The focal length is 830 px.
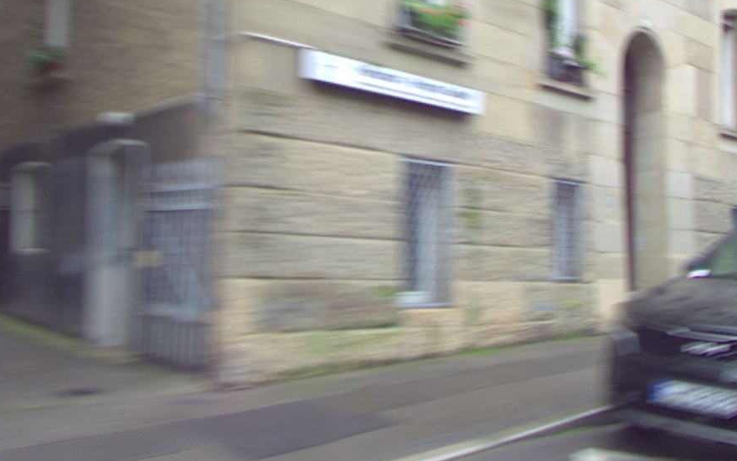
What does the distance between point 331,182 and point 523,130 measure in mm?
3148

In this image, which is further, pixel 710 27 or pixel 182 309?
pixel 710 27

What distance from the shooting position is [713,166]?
43.2ft

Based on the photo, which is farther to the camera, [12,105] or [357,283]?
[12,105]

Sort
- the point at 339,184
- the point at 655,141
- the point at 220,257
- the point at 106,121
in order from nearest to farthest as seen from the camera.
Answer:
the point at 220,257
the point at 339,184
the point at 106,121
the point at 655,141

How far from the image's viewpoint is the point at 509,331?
375 inches

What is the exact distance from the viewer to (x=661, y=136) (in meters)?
12.5

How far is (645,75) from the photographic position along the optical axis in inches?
500

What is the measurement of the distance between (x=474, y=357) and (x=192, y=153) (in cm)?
343

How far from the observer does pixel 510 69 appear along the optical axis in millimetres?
9820

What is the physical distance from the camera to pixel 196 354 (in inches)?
296

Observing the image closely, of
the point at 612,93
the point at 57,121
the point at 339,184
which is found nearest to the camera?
the point at 339,184

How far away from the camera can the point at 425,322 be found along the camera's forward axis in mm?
8574

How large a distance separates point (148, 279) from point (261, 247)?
1.76m

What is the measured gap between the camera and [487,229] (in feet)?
30.7

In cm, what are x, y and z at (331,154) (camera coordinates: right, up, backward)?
(-36, 69, -785)

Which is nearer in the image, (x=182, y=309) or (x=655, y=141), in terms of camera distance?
(x=182, y=309)

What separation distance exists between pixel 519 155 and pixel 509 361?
8.45ft

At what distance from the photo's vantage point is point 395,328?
827cm

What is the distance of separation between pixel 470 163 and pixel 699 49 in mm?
5822

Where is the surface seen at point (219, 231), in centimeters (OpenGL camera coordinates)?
(-135, -1, -743)

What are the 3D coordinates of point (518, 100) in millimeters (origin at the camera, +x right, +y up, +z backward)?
(1766, 1482, -9929)

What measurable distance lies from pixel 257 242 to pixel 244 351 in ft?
2.98
